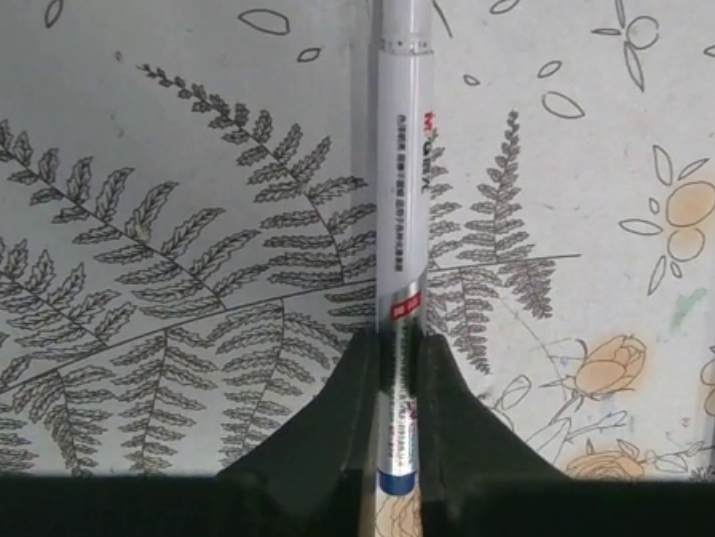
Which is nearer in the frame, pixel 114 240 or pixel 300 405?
pixel 114 240

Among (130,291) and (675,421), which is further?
(675,421)

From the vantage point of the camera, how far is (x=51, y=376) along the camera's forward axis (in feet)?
0.474

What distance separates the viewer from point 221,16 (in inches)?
4.69

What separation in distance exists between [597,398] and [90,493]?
0.510 ft

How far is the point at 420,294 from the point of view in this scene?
0.470 ft

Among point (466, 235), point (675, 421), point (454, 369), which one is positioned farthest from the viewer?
point (675, 421)

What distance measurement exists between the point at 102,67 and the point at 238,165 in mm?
28

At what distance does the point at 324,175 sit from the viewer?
134 millimetres

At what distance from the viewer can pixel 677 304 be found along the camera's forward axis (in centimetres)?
16.1

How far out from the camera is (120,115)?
0.407 ft

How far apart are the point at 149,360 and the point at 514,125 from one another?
8.9cm

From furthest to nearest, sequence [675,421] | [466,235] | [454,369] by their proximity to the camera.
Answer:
[675,421], [466,235], [454,369]

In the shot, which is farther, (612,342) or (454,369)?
(612,342)

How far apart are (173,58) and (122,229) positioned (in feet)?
0.111

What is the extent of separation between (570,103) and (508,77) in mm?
15

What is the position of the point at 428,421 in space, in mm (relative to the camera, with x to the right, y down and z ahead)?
(10, 21, 96)

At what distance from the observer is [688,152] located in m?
0.144

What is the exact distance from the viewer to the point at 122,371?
0.146 meters

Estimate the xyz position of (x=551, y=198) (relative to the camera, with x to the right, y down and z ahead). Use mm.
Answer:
(42, -15, 144)

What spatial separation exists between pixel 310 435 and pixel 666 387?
0.389ft

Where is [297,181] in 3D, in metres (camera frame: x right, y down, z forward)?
(-0.011, -0.017, 0.134)

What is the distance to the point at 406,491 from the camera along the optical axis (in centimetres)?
15.8
